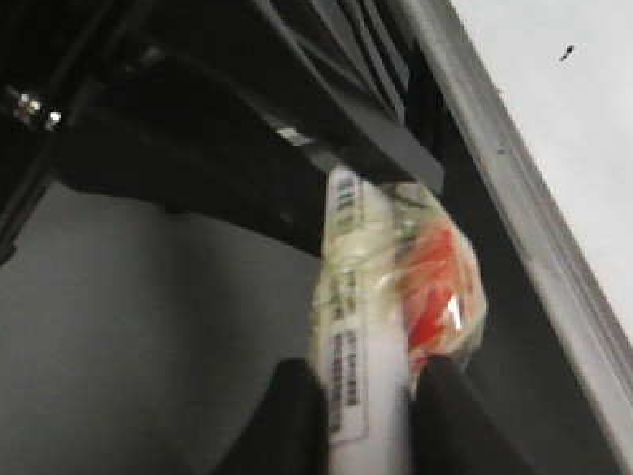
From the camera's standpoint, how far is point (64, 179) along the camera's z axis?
0.544 feet

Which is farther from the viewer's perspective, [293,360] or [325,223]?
[325,223]

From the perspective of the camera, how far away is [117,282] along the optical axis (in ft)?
4.19

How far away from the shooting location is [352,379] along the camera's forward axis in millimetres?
108

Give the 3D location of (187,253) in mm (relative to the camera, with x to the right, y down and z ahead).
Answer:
(-207, 25, 1290)

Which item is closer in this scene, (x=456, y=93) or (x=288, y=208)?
(x=288, y=208)

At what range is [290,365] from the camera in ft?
0.36

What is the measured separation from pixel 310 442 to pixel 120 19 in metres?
0.09

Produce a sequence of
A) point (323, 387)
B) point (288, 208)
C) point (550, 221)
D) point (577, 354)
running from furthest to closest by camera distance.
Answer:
point (550, 221)
point (577, 354)
point (288, 208)
point (323, 387)

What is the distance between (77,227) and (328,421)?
4.243ft

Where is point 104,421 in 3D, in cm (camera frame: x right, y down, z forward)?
(-30.1, 26.2, 116.4)

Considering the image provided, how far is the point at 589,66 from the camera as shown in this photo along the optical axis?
0.26 m

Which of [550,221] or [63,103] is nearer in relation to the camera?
[63,103]

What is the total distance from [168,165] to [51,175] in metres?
0.03

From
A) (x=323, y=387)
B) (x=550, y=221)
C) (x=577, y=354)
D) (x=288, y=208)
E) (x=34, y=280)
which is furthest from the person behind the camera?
(x=34, y=280)

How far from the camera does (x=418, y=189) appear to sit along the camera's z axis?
155 millimetres

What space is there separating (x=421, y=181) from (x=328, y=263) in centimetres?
3.3

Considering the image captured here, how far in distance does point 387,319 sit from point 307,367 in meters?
0.02

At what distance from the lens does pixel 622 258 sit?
0.781ft

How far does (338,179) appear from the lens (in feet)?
0.52

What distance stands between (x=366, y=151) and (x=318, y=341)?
4.7 cm

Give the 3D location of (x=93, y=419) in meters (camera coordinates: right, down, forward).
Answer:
(-0.317, 0.260, 1.168)

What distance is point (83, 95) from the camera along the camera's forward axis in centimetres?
15.5
